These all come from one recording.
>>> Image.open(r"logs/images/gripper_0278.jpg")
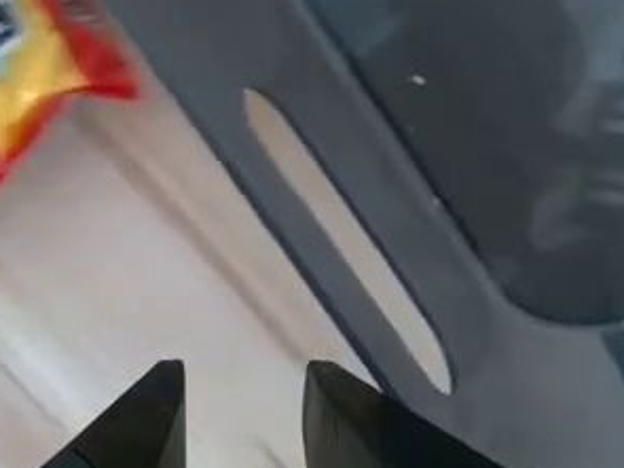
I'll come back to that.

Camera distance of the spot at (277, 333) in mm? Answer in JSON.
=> {"estimate_mm": 185}
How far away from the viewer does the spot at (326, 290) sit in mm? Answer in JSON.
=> {"estimate_mm": 180}
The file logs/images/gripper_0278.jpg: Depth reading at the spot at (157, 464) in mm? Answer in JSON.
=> {"estimate_mm": 68}
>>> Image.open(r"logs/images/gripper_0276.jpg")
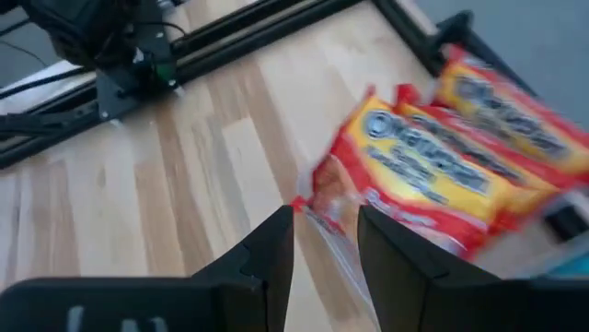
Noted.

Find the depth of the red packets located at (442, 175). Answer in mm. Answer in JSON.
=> {"estimate_mm": 204}
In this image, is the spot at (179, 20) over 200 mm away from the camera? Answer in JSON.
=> {"estimate": true}
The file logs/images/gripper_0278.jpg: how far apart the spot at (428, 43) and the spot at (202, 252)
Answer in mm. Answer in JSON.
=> {"estimate_mm": 75}
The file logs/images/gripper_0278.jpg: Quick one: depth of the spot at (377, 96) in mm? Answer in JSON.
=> {"estimate_mm": 165}
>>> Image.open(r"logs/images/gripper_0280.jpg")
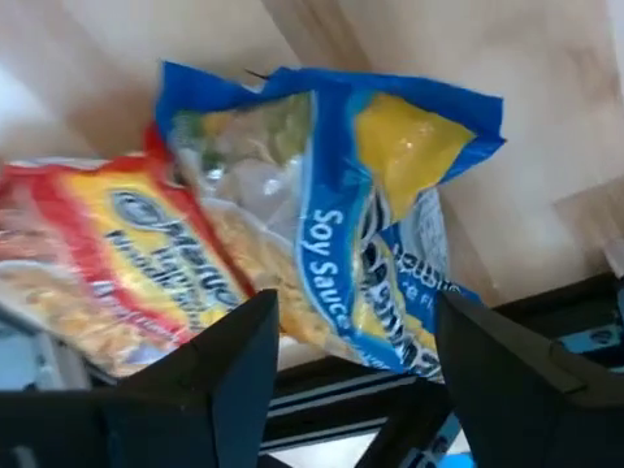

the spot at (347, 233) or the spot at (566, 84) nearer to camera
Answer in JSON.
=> {"estimate": "spot at (347, 233)"}
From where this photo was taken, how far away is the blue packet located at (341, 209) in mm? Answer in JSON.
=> {"estimate_mm": 114}
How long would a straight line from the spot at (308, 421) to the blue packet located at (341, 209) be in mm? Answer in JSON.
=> {"estimate_mm": 212}
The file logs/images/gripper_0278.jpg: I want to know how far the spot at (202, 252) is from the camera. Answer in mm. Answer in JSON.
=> {"estimate_mm": 182}
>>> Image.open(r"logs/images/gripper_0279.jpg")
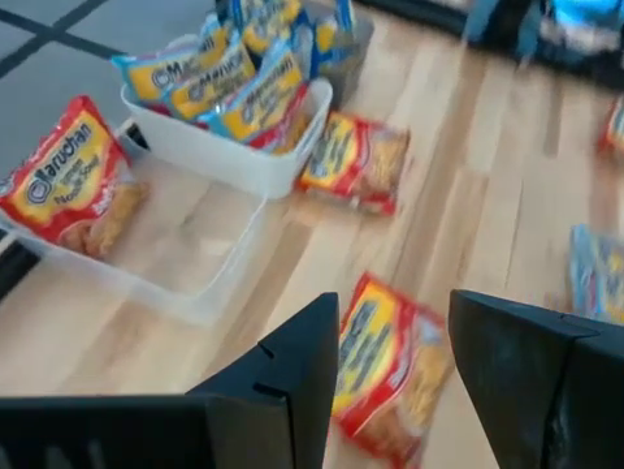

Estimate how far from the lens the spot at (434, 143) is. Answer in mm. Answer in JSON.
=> {"estimate_mm": 567}
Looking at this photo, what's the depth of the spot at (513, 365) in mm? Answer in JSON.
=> {"estimate_mm": 70}
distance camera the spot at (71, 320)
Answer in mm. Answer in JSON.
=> {"estimate_mm": 399}
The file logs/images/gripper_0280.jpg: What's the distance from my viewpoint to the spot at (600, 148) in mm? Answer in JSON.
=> {"estimate_mm": 155}
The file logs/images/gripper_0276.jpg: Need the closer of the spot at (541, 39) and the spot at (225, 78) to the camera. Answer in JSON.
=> {"estimate": "spot at (225, 78)"}
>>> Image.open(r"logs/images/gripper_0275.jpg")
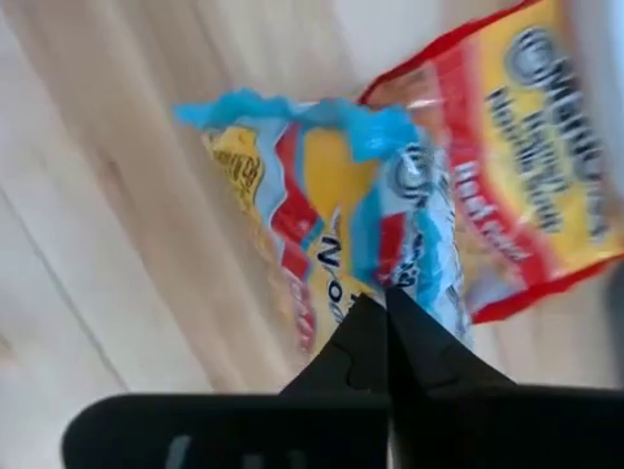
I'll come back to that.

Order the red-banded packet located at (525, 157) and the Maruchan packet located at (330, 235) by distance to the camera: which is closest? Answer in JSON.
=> {"estimate": "Maruchan packet"}
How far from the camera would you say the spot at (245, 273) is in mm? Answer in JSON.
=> {"estimate_mm": 219}
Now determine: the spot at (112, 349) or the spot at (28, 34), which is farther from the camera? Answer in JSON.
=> {"estimate": "spot at (112, 349)"}
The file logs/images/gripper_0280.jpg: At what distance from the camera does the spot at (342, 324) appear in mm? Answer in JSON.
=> {"estimate_mm": 134}
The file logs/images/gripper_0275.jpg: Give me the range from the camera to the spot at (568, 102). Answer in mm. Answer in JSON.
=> {"estimate_mm": 167}
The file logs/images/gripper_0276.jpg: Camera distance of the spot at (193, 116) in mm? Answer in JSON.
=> {"estimate_mm": 420}
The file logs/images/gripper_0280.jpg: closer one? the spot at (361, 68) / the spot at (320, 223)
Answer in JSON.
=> {"estimate": "spot at (320, 223)"}
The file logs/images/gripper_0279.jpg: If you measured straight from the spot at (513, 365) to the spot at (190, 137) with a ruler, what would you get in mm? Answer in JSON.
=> {"estimate_mm": 426}
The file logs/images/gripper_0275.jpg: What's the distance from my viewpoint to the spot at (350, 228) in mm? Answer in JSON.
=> {"estimate_mm": 114}
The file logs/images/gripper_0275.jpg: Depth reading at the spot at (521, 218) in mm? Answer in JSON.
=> {"estimate_mm": 177}
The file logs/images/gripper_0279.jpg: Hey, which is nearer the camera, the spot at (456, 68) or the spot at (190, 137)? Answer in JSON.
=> {"estimate": "spot at (190, 137)"}
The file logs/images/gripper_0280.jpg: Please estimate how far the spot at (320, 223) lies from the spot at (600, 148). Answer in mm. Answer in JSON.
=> {"estimate_mm": 116}
